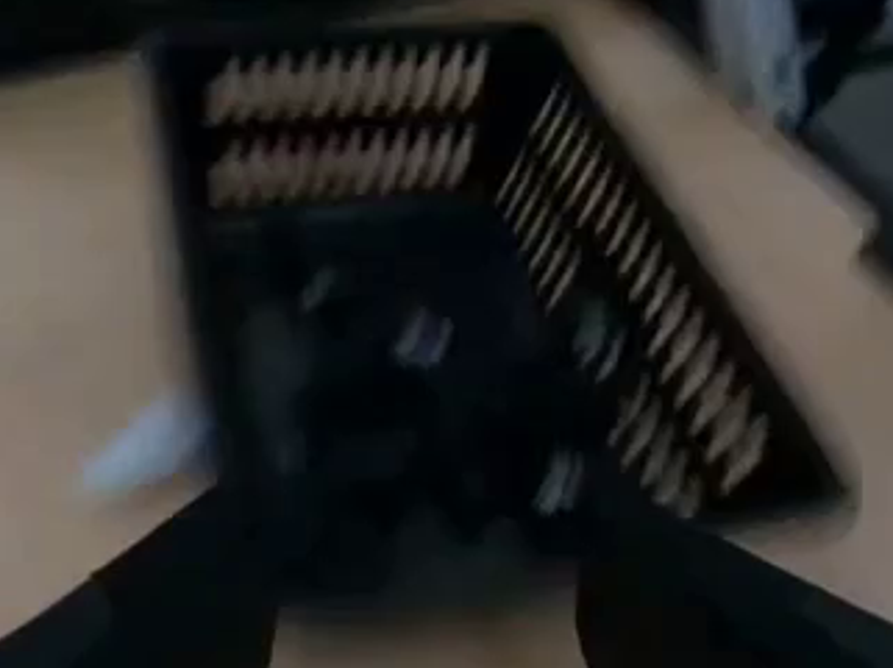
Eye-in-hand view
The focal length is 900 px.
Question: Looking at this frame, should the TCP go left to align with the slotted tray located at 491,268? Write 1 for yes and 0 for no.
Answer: 0

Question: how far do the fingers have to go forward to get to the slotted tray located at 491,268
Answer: 13.9 cm or so.

